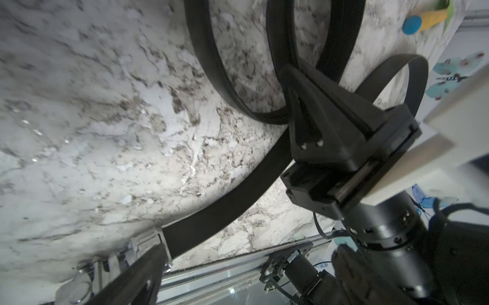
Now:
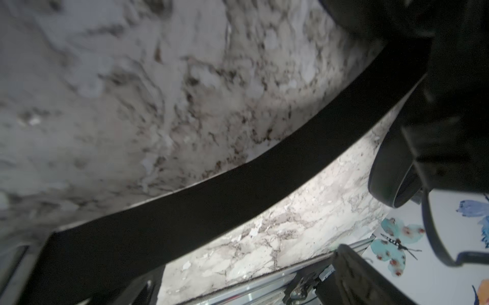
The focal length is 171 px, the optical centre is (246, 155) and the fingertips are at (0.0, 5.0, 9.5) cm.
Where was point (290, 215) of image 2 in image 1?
[259, 209]
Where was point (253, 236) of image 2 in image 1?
[234, 222]
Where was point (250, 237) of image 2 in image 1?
[233, 223]
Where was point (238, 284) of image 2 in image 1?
[225, 259]
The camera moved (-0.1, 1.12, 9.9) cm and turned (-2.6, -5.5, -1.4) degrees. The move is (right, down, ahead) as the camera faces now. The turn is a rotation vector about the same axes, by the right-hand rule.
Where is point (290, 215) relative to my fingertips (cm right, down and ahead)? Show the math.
Same point in image 1: (259, 209)
Lens distortion: small
With the camera's turn undone = (259, 209) rotated by (2.6, 5.5, 1.4) degrees = (274, 202)
Parallax in x = 274 - 290 = -16 px
Pixels from centre = 274 - 246 = 28 px
Depth = (focal length * move right - pixels from centre * move ahead) / parallax = (171 * (-0.1) - 28 * 9.9) / (-16) = (-17.1 - 277.2) / (-16) = -294.3 / (-16) = 18.4 cm
Right of the camera: about 4.8 cm
Down from the camera: about 6.0 cm
From the fingertips = (right, down, depth) - fingertips = (4.8, 6.0, 18.4) - (0.0, 5.0, 9.5) = (4.8, 1.0, 8.9) cm
Between the fingers? no
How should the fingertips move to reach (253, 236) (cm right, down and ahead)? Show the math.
Same point in image 1: (234, 222)
Lens distortion: small
With the camera's turn undone = (234, 222) rotated by (2.6, 5.5, 1.4) degrees = (249, 213)
Parallax in y = 213 - 236 = -23 px
Pixels from centre = 213 - 155 = 58 px
Depth = (focal length * move down - pixels from centre * move ahead) / parallax = (171 * 1.12 - 58 * 9.9) / (-23) = (191.52 - 574.2) / (-23) = -382.68 / (-23) = 16.6 cm
Right of the camera: about 0.6 cm
Down from the camera: about 7.3 cm
From the fingertips = (right, down, depth) - fingertips = (0.6, 7.3, 16.6) - (0.0, 5.0, 9.5) = (0.6, 2.3, 7.1) cm
Between the fingers? no
